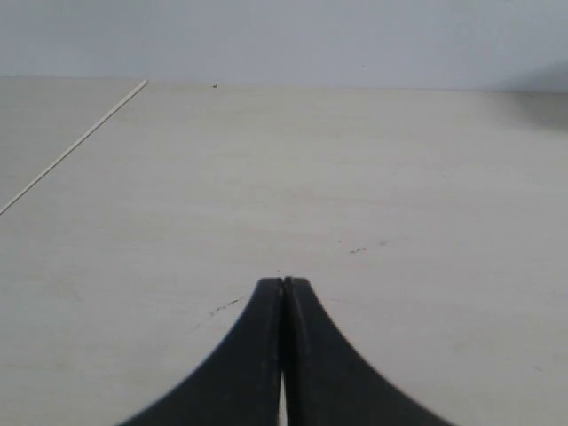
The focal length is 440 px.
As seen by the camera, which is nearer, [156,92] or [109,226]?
[109,226]

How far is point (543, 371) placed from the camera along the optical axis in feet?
0.919

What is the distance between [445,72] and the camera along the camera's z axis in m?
0.615

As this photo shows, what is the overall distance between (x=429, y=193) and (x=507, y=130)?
17.6cm

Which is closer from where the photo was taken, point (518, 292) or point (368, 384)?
point (368, 384)

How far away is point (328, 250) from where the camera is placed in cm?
37.9

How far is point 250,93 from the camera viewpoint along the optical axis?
659mm

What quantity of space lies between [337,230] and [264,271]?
0.081 m

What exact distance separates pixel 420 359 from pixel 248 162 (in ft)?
0.939

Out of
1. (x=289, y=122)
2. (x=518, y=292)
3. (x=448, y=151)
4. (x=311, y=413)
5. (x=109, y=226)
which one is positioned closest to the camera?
(x=311, y=413)

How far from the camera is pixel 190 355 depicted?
30.2 centimetres

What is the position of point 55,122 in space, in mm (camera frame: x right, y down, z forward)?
(-314, -99, 610)

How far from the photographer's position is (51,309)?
0.341 m

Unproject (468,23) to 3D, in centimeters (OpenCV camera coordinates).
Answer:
(24.0, -21.9, 57.0)

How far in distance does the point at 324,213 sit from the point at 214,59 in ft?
1.176

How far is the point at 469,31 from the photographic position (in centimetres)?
57.5

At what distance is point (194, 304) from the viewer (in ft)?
1.106
